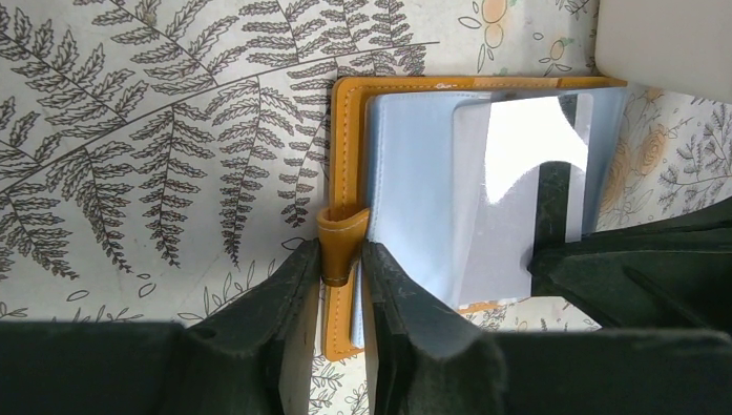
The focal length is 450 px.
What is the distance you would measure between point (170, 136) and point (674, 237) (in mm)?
184

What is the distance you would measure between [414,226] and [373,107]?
4.5 cm

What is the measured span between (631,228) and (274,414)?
0.599 feet

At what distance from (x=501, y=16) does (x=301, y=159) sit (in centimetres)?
9.3

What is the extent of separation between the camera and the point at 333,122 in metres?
0.139

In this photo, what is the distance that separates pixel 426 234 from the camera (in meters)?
0.164

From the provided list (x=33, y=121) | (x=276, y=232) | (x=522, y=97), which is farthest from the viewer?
(x=522, y=97)

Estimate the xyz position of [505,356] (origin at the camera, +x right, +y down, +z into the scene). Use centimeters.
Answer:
(1.0, 1.1, 3.3)

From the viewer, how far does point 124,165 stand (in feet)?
0.366

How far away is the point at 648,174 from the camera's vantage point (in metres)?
0.267

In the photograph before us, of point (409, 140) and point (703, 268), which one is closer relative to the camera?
point (409, 140)

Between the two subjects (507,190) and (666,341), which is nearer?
(666,341)

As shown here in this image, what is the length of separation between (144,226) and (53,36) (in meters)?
0.050

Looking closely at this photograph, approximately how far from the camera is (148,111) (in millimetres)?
111

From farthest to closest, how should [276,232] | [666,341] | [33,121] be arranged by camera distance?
1. [276,232]
2. [33,121]
3. [666,341]

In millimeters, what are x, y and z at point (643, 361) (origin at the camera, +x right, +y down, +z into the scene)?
(20, 11, 33)

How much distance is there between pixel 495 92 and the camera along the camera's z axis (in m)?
0.164

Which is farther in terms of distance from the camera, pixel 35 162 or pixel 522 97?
pixel 522 97

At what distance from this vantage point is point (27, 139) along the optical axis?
0.099 m

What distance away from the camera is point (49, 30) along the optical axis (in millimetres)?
95

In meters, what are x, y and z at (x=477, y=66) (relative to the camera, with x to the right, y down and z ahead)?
(0.041, -0.052, 0.167)

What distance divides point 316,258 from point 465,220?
0.066 m

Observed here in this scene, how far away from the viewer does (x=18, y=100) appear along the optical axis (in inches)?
3.76
